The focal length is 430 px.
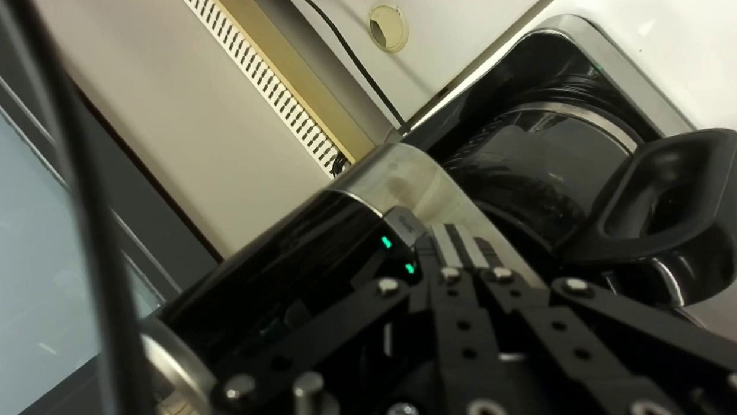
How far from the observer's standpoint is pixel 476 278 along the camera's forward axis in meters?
0.13

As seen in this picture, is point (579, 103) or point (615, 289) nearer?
point (615, 289)

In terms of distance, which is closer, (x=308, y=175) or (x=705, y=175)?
(x=705, y=175)

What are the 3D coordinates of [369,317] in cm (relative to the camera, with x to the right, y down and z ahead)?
(0.0, 2.7, 10.7)

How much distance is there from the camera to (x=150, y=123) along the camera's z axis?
0.59m

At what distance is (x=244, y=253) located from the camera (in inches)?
6.62

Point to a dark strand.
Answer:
(89,196)

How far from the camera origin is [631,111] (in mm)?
314

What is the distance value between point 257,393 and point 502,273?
0.251 feet

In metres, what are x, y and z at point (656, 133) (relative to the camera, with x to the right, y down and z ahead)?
(0.206, -0.053, 0.311)

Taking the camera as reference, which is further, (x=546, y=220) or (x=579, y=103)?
(x=579, y=103)

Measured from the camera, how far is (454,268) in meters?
0.13

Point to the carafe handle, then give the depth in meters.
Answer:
(717, 216), 0.198 meters

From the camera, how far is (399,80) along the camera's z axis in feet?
2.34

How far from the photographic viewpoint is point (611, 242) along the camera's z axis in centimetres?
22.2

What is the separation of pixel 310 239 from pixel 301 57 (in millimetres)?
613

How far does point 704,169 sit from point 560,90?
0.421 ft

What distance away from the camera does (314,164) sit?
69.3 centimetres

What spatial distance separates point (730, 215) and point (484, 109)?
0.19 metres
